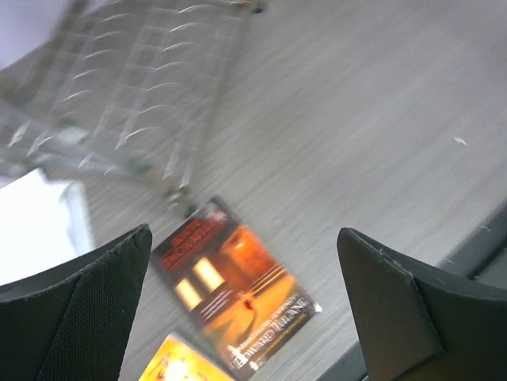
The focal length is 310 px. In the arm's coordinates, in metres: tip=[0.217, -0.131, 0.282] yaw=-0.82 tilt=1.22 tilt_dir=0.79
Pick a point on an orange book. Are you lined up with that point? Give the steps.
Orange book: pixel (177, 363)
Spot straight below the gripper: (270, 274)
Error right in the picture ≈ -0.111 m
Error up in the picture ≈ -0.100 m
Picture right, in the arm's axes = (cos(yaw), sin(yaw)) = (cos(-0.82), sin(-0.82)) = (0.682, -0.731)
Picture up, in the arm's axes = (-sin(yaw), cos(yaw)) = (0.731, 0.682)
Move = error right × picture right + error up × picture up = -0.111 × (0.682, -0.731) + (-0.100) × (0.731, 0.682) = (-0.149, 0.013) m
New position = tip + move = (0.217, -0.131) + (-0.149, 0.013) = (0.068, -0.118) m
Distance to move = √((-0.149)² + 0.013²) = 0.150 m
Lined up (within 0.02 m)? 0.150 ≥ 0.02, so no
